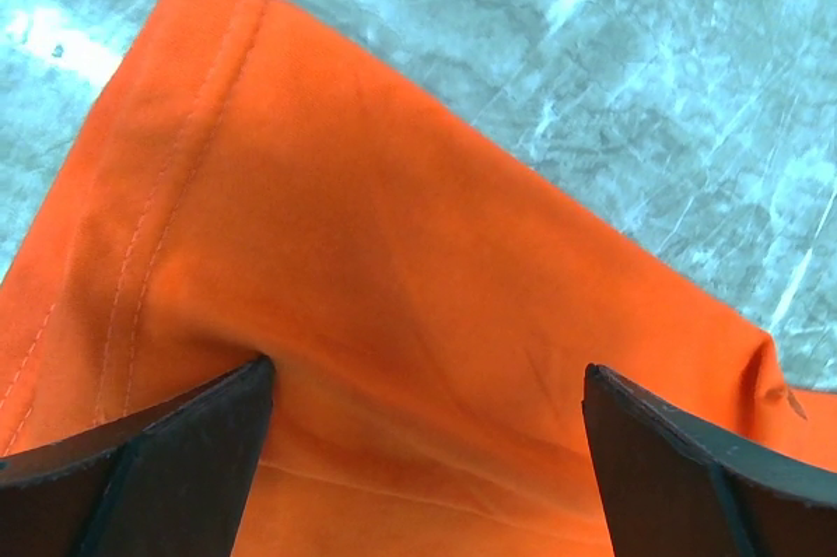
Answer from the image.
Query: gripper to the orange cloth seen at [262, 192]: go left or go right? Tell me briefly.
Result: Left, I think.
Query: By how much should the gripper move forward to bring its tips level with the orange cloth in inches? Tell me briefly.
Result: It's 1.2 inches.
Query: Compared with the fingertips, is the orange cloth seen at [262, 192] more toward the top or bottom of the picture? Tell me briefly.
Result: The orange cloth seen at [262, 192] is closer to the top edge than the fingertips.
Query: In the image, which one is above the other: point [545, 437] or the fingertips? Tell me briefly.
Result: The fingertips appear above point [545, 437] in the image.
